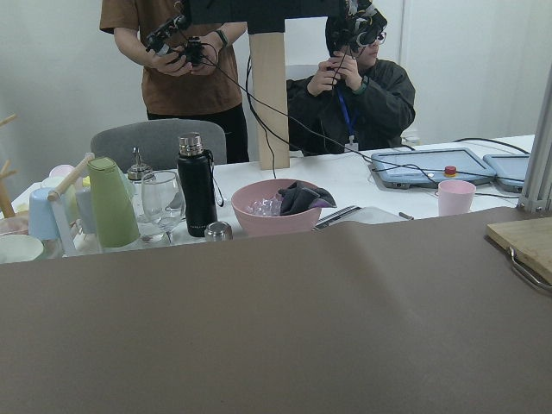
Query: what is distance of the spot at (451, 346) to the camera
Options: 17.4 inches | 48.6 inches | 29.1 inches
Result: 17.4 inches
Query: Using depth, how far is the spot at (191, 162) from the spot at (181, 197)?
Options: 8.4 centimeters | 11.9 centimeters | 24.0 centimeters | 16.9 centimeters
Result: 11.9 centimeters
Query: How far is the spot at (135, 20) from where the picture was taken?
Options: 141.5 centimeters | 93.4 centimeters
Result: 141.5 centimeters
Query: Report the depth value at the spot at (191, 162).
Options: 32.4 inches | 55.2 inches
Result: 32.4 inches
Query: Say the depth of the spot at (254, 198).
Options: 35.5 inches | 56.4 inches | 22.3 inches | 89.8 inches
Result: 35.5 inches
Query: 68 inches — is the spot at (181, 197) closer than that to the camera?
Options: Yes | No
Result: Yes
